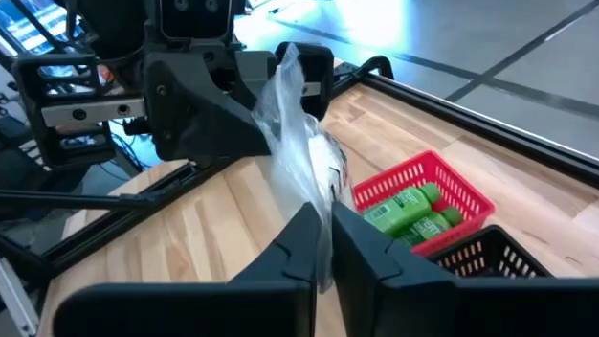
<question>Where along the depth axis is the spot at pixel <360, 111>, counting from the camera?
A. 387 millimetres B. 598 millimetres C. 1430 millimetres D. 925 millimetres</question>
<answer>B.</answer>
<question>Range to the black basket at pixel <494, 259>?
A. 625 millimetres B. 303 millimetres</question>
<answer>B.</answer>
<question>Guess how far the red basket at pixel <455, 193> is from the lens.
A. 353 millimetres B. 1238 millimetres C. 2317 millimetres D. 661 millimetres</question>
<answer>A.</answer>
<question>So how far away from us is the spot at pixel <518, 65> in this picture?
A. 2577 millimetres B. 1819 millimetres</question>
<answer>B.</answer>
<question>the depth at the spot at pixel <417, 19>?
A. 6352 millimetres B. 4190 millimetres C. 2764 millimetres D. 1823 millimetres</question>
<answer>C.</answer>
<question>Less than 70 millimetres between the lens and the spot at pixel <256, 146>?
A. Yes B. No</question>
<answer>B.</answer>
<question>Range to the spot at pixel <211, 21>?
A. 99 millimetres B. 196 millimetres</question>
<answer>B.</answer>
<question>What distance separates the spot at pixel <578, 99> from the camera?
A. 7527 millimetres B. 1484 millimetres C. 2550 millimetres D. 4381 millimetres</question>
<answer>B.</answer>
